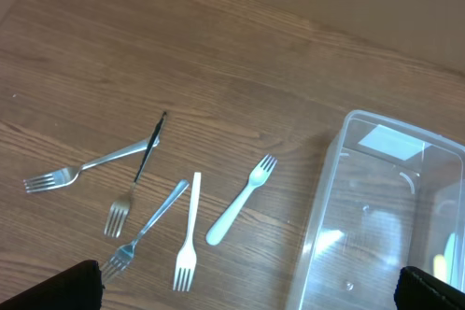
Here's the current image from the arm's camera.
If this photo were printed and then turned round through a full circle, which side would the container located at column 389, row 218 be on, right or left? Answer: Right.
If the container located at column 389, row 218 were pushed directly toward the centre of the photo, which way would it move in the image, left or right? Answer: Left.
